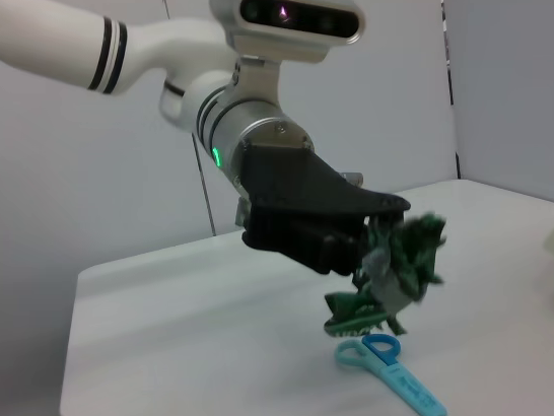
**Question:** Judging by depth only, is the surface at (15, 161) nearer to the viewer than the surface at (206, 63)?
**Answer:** nope

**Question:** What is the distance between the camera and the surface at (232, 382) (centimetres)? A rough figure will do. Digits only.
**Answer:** 49

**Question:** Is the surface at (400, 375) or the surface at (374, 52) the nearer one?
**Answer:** surface at (400, 375)

